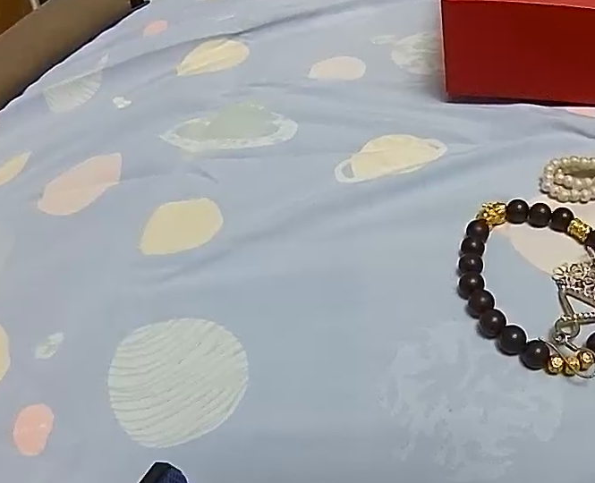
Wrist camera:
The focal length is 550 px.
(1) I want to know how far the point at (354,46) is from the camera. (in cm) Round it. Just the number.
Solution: 30
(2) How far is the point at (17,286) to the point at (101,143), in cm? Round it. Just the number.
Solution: 10
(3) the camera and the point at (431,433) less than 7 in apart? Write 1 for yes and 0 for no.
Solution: 1
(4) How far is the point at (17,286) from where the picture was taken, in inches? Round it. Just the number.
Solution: 9
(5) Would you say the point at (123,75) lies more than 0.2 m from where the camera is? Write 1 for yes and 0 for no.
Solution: 1
